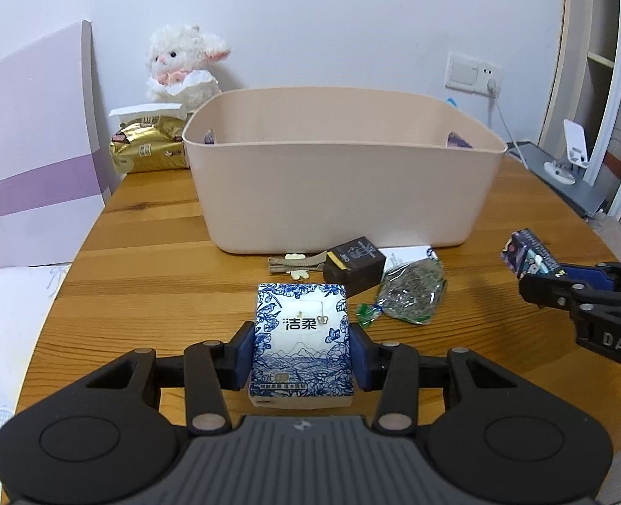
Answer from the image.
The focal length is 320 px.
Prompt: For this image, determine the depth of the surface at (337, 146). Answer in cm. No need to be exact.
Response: 22 cm.

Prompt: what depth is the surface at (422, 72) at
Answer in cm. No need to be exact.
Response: 62 cm.

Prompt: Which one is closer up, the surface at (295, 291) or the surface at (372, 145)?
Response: The surface at (295, 291).

